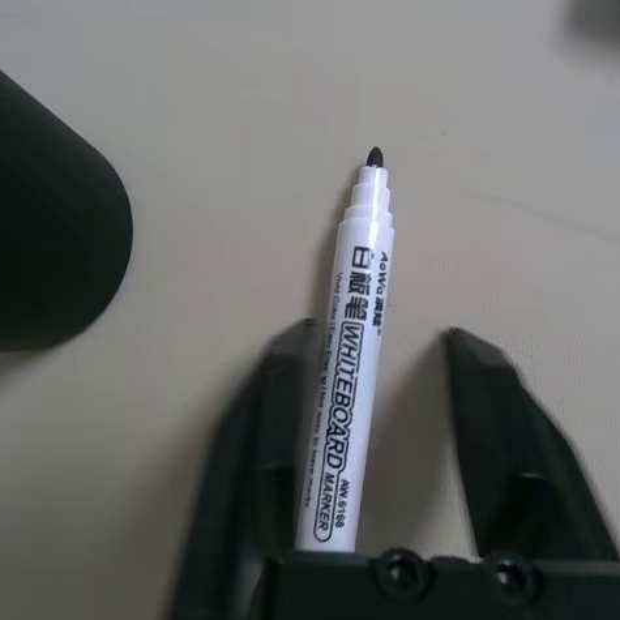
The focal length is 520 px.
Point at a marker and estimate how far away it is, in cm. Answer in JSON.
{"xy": [355, 353], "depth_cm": 12.0}
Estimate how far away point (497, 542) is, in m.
0.083
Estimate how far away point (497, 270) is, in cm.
12.8
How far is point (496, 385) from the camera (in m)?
0.094
